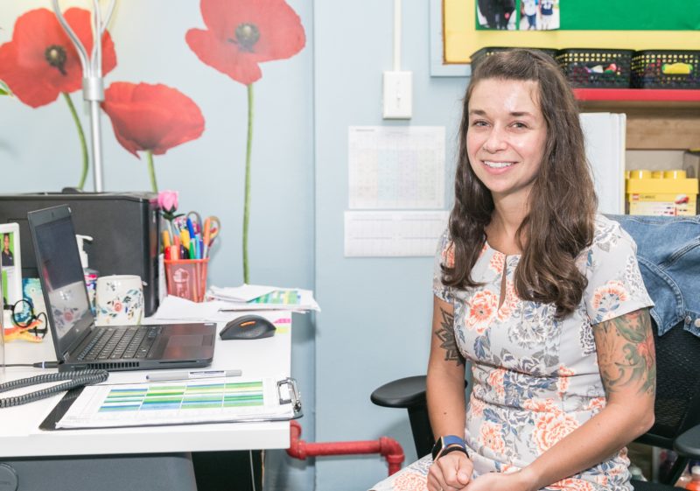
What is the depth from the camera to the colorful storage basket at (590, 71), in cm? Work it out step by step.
Edge pixels: (556, 60), (632, 60)
Actual span across the view ~ 19.8 cm
Span in the image = 632 - 556 = 76 px
Focal length ~ 680 px
Distance from the camera = focal length * actual span / span in the image = 680 * 19.8 / 76 = 177.2 cm
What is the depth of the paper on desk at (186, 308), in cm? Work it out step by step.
Edge pixels: (152, 316), (230, 319)
Actual span across the view ~ 18.9 cm
Span in the image = sqrt((230 - 152)**2 + (319 - 316)**2) = 78 px
Distance from the camera = focal length * actual span / span in the image = 680 * 18.9 / 78 = 164.8 cm
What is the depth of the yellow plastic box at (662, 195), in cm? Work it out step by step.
Edge pixels: (625, 189), (699, 189)
Actual span across the view ~ 20.7 cm
Span in the image = 699 - 625 = 74 px
Distance from the camera = focal length * actual span / span in the image = 680 * 20.7 / 74 = 190.2 cm
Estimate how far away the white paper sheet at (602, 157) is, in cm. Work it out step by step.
Edge pixels: (602, 112), (602, 213)
Actual span across the view ~ 26.1 cm
Span in the image = 213 - 112 = 101 px
Distance from the camera = focal length * actual span / span in the image = 680 * 26.1 / 101 = 175.7 cm
